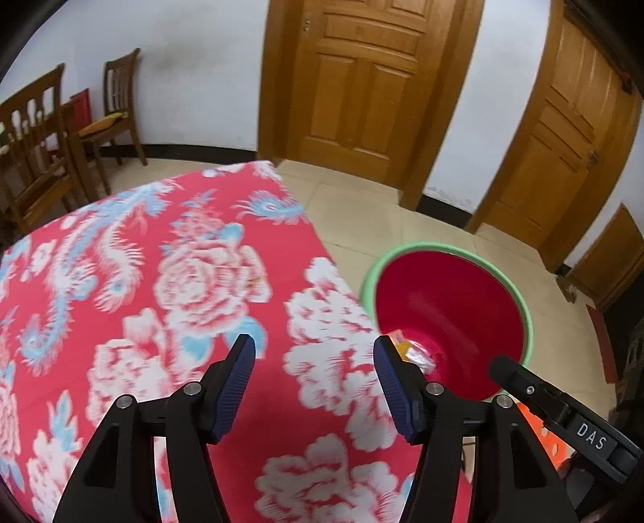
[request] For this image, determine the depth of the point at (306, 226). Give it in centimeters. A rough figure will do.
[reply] about 29 cm
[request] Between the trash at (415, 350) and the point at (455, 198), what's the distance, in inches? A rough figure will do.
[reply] about 44 in
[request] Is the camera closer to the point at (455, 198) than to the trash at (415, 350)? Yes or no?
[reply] no
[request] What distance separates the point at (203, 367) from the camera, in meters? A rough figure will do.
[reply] about 0.17 m
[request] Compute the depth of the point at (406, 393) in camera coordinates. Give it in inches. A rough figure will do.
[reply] about 3 in
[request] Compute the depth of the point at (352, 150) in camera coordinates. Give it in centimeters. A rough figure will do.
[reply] about 137 cm
